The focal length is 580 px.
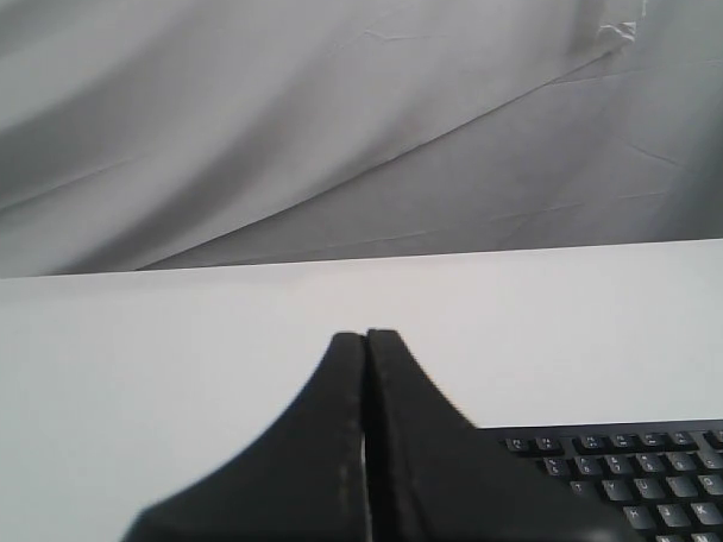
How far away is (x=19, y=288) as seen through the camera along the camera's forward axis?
482 millimetres

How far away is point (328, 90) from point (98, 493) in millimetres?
492

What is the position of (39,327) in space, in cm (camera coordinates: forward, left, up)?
(43.4, 23.5, -4.1)

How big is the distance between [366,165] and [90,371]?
41.9cm

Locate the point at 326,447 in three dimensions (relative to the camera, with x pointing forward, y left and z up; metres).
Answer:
(0.073, 0.004, -0.022)

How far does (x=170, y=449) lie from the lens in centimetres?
32.3

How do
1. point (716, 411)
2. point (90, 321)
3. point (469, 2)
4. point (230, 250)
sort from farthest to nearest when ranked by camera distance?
point (230, 250) > point (469, 2) > point (90, 321) > point (716, 411)

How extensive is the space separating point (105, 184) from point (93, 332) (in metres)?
0.376

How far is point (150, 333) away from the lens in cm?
41.3

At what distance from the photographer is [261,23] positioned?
2.082 feet

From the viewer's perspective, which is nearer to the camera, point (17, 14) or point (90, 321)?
point (90, 321)

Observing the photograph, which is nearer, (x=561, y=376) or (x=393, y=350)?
(x=393, y=350)

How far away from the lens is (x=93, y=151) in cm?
71.8

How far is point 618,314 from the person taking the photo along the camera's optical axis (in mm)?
367

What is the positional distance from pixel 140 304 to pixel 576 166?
0.523 meters

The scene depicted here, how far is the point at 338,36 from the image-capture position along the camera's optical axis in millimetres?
635

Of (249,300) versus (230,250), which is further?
(230,250)

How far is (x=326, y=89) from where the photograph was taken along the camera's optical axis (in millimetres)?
665

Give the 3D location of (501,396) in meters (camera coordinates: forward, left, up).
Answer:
(0.318, -0.075, -0.067)

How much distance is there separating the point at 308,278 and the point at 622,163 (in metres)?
0.456

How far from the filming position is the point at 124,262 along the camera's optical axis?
0.791 metres

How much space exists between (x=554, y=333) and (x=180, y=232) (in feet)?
1.822

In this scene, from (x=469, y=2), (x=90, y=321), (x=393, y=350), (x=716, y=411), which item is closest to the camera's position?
(x=393, y=350)
